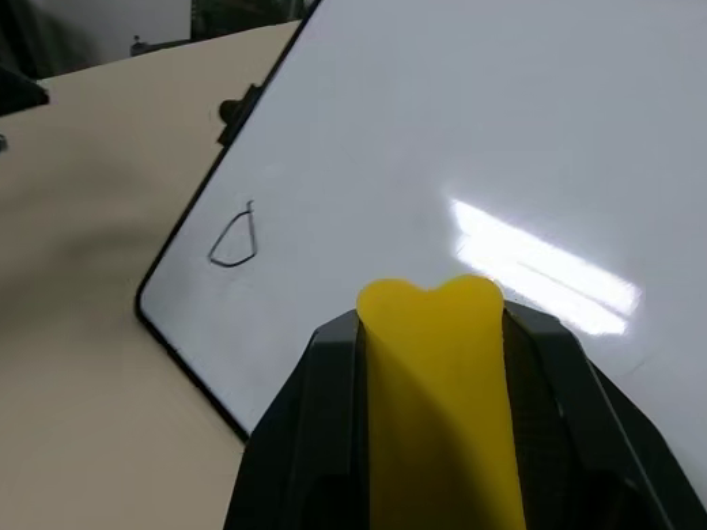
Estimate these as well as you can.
Report the point-to-point distance between point (545,396) and point (536,231). [centimeters] Round it. -> 10 cm
Please report the distance between the lens and point (427,356). [centimeters] Round it. -> Point (427,356) sits about 9 cm away.
Are the camera and point (536,231) separated by more than 9 cm? -> yes
how far point (427,356) from point (351,196)
[centimeters] Round it. -> 12 cm or so.
I'd like to know the distance between point (634,283) and point (279,286). [centimeters] Round it. -> About 12 cm, straight-line.
What is the distance between the camera and point (545,396)? [centimeters] Round it. -> 7 cm, roughly.
